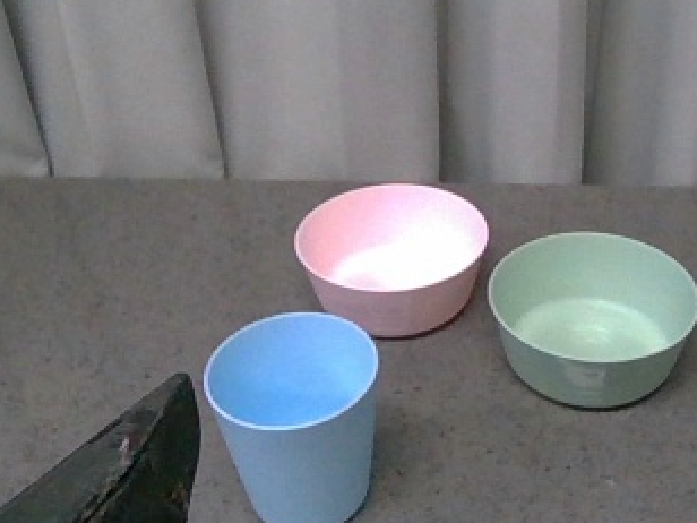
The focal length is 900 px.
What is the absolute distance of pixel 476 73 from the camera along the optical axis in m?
0.675

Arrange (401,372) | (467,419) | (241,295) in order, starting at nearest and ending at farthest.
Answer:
(467,419), (401,372), (241,295)

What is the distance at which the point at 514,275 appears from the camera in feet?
1.742

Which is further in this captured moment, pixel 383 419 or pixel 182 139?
pixel 182 139

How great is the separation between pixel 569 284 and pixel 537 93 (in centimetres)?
17.7

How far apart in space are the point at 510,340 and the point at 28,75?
44.9cm

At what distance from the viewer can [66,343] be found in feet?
1.895

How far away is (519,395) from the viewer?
50.0cm

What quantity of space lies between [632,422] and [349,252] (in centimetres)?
22.0

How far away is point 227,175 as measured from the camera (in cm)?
75.4

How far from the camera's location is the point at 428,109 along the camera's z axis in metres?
0.686

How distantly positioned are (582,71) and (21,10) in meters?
0.416

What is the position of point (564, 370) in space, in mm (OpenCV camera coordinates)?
(113, 57, 464)

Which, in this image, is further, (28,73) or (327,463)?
(28,73)

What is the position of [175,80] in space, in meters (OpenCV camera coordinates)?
(-0.127, -0.135, 0.685)

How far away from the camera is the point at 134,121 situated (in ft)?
2.329

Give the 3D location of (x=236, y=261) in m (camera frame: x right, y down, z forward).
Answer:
(-0.075, -0.001, 0.637)

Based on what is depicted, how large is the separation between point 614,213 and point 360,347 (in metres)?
0.308

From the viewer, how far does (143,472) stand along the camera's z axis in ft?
0.293

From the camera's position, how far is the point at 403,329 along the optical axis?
0.539 metres

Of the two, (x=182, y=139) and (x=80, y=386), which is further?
(x=182, y=139)

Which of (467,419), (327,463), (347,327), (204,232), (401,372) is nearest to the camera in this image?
(327,463)

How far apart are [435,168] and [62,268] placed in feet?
0.933
